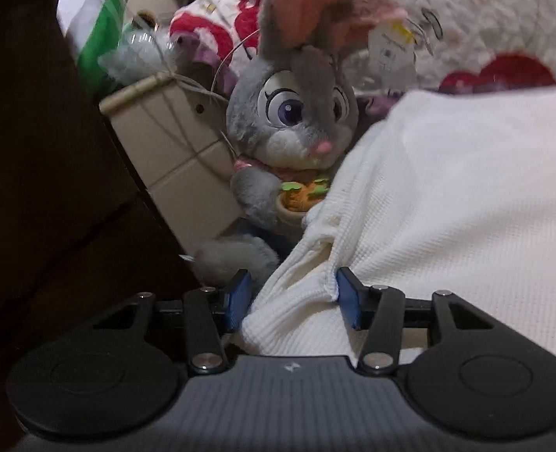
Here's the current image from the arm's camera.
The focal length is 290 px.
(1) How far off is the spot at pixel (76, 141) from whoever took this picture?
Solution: Somewhere near 7.3 in.
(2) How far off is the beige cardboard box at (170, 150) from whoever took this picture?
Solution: Somewhere near 18.8 in.
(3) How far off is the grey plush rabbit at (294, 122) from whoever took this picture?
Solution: Somewhere near 14.2 in.
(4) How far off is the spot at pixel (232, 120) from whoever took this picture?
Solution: Somewhere near 15.3 in.
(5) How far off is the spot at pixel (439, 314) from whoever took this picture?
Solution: Somewhere near 3.1 in.
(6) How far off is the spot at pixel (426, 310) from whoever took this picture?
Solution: Somewhere near 3.5 in.
